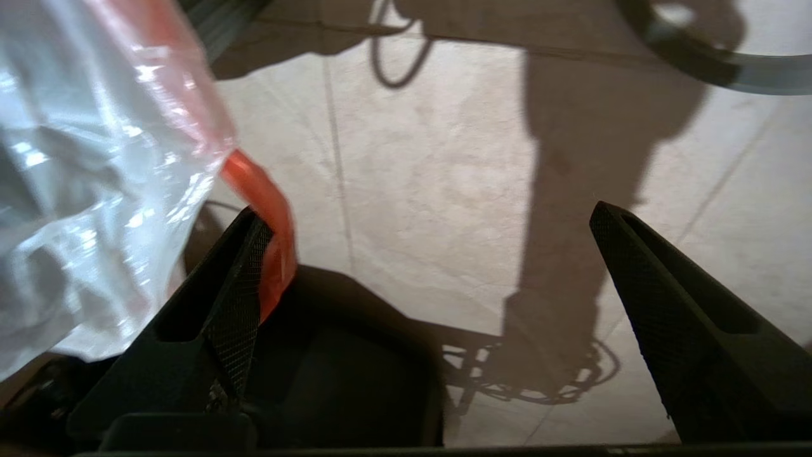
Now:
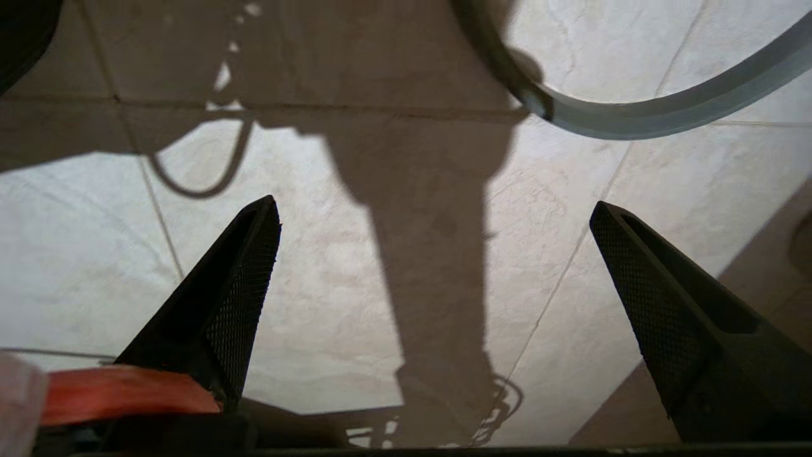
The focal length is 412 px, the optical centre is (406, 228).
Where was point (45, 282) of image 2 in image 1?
[255, 159]
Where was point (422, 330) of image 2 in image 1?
[525, 265]
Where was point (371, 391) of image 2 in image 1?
[471, 313]
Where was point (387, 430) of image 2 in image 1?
[478, 357]
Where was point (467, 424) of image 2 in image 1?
[556, 376]
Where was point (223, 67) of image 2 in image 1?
[395, 1]
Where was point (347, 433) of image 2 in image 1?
[444, 348]
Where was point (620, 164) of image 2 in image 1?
[765, 125]
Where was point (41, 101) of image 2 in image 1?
[275, 23]
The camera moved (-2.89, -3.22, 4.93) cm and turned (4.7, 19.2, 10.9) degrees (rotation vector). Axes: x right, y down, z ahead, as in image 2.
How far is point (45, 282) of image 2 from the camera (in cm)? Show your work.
Match in image 1: (255, 159)
Lens distortion: small
With the camera's turn undone = (255, 159) rotated by (-4.7, -19.2, -10.9) degrees = (61, 233)
Disparity in y = 233 - 282 = -49 px
Pixels from centre = 233 - 228 = 5 px
Depth = (focal length * move down - pixels from centre * move ahead) / disparity = (412 * (-3.22) - 5 * 4.93) / (-49) = (-1326.64 - 24.65) / (-49) = -1351.29 / (-49) = 27.6 cm
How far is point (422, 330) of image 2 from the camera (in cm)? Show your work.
Match in image 1: (525, 265)
Lens distortion: small
With the camera's turn undone = (525, 265) rotated by (-4.7, -19.2, -10.9) degrees = (393, 288)
Disparity in y = 288 - 330 = -42 px
Pixels from centre = 288 - 228 = 60 px
Depth = (focal length * move down - pixels from centre * move ahead) / disparity = (412 * (-3.22) - 60 * 4.93) / (-42) = (-1326.64 - 295.8) / (-42) = -1622.44 / (-42) = 38.6 cm
